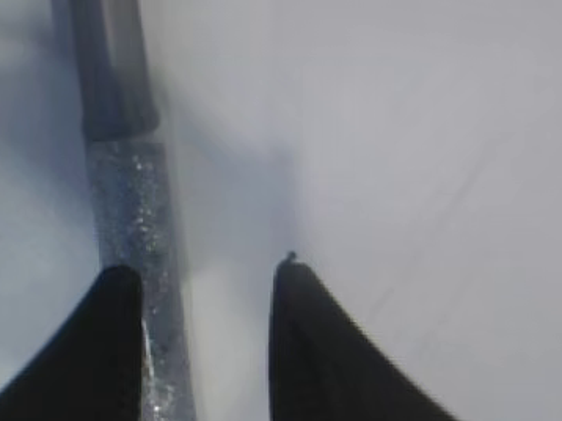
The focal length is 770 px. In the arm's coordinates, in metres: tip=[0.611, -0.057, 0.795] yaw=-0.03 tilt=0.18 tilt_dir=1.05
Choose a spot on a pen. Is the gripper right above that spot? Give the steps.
Pen: pixel (118, 190)
Going straight down, the gripper lands at: (194, 252)
Error right in the image ≈ -0.014 m
Error up in the image ≈ 0.015 m
Image right, in the arm's axes = (cos(yaw), sin(yaw)) = (cos(-0.03), sin(-0.03)) = (1.000, -0.030)
Image up, in the arm's axes = (-sin(yaw), cos(yaw)) = (0.030, 1.000)
Move = error right × image right + error up × image up = -0.014 × (1.000, -0.030) + 0.015 × (0.030, 1.000) = (-0.014, 0.015) m
New position = tip + move = (0.611, -0.057) + (-0.014, 0.015) = (0.597, -0.042) m
Length of the move = √((-0.014)² + 0.015²) = 0.021 m
Lined up (within 0.02 m)? 0.021 ≥ 0.02, so no
